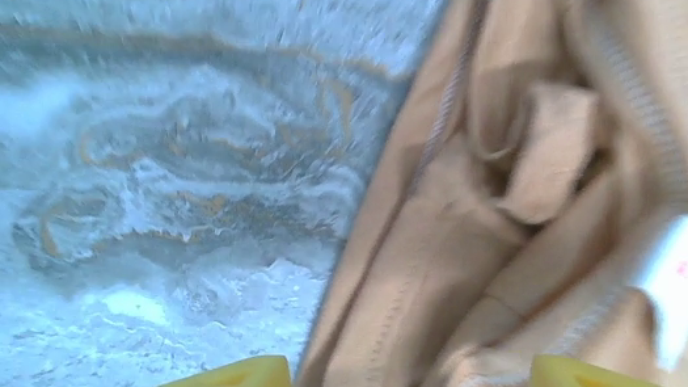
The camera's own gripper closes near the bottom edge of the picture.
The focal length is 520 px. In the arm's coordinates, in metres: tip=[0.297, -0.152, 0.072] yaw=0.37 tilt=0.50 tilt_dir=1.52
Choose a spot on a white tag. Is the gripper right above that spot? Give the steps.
White tag: at (676, 276)
Where the gripper would land: (363, 306)
Offset right in the picture: about 0.071 m
Offset up in the picture: about 0.014 m
Picture right, in the arm's axes = (cos(yaw), sin(yaw)) = (cos(0.37), sin(0.37)) = (0.932, 0.362)
Picture up, in the arm's axes = (-sin(yaw), cos(yaw)) = (-0.362, 0.932)
Move = offset right * picture right + offset up * picture up = 0.071 * (0.932, 0.362) + 0.014 * (-0.362, 0.932) = (0.061, 0.039) m
Target = tip + move = (0.297, -0.152) + (0.061, 0.039) = (0.358, -0.113) m
Length of the move = sqrt(0.061^2 + 0.039^2) = 0.072 m
Lined up (within 0.02 m)? 0.072 >= 0.02, so no
